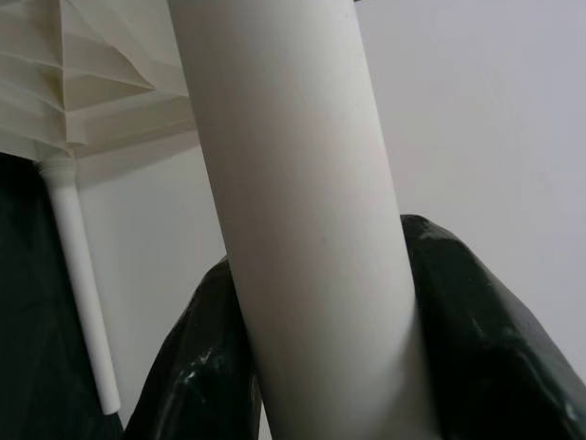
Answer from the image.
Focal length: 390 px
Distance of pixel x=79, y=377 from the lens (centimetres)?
Approximately 54.0 centimetres.
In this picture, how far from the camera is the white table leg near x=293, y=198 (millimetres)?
60 millimetres from the camera.
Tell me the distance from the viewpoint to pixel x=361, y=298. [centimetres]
It's 6.1 centimetres away.
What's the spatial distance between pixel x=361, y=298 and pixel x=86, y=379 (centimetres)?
Roughly 61.4 centimetres.
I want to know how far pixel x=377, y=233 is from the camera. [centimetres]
6.3 centimetres from the camera.
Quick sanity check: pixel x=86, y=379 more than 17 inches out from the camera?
Yes
